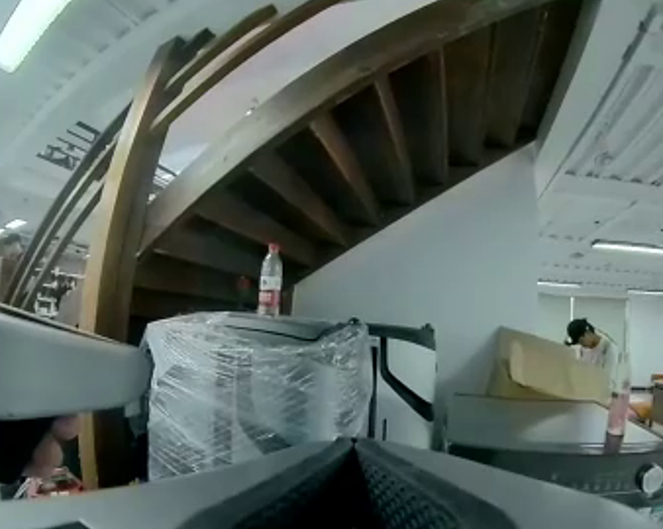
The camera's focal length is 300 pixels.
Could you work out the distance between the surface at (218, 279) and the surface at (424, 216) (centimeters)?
roughly 143.6 cm
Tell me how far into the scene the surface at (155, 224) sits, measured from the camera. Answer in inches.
It's roughly 45.3 in from the lens.
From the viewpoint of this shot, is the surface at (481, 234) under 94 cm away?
No
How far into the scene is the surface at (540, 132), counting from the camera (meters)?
The depth is 1.720 m.
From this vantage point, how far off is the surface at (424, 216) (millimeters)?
Around 2043 mm.
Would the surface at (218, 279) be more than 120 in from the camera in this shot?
No
